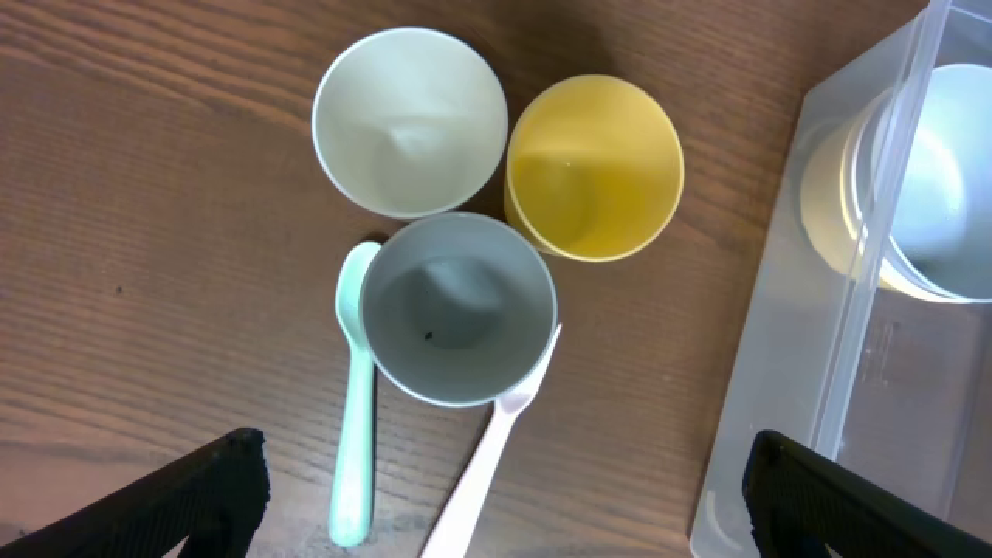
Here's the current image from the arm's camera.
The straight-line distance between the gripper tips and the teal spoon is 21cm.
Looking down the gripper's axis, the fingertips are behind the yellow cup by 21cm.
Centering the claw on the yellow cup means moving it 5cm to the right and 1cm up.
